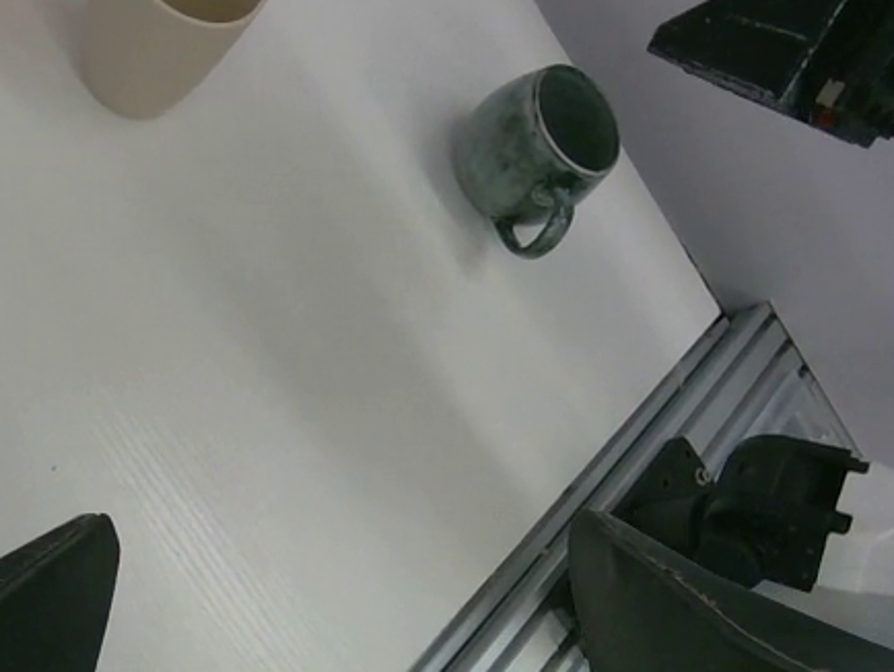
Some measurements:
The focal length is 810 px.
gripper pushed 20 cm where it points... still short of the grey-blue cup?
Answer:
Yes
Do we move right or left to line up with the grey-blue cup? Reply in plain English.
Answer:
To reach the grey-blue cup, the hand has to go right.
